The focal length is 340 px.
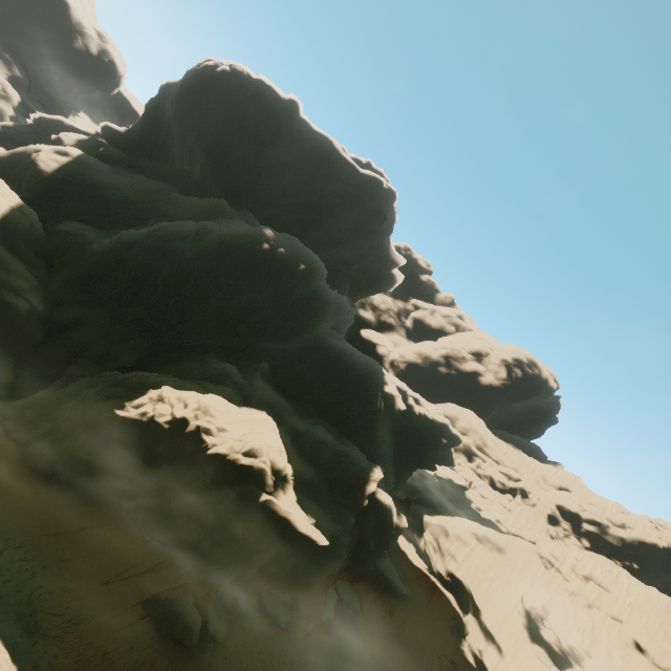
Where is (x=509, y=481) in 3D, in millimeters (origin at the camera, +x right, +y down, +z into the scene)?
(31565, 26606, 61031)

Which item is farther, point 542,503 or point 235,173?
point 542,503

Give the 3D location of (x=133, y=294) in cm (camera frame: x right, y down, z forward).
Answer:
(-1906, -391, 3169)

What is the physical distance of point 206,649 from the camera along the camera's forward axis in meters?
19.6

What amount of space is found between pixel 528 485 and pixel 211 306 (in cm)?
6274

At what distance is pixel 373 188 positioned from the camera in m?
54.2

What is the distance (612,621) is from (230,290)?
53385 millimetres

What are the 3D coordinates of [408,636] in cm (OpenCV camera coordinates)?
(745, 3083, 3431)

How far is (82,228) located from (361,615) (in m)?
48.5

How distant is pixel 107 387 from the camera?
22.3m

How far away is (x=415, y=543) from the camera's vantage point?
5188 centimetres

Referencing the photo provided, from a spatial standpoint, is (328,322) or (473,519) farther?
(473,519)

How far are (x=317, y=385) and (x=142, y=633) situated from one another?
24067mm

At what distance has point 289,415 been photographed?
1300 inches

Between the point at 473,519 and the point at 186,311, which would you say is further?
the point at 473,519

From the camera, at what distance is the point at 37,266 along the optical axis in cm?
3078

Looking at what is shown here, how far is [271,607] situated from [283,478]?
948 centimetres

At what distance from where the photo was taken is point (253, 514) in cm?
1969

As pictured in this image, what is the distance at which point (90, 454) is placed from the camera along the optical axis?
19.4 meters

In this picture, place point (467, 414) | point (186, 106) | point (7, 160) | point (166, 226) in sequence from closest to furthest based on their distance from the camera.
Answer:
1. point (166, 226)
2. point (7, 160)
3. point (186, 106)
4. point (467, 414)

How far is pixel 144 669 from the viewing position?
54.5ft

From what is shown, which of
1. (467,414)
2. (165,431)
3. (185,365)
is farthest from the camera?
(467,414)

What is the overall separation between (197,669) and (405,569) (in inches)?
1335
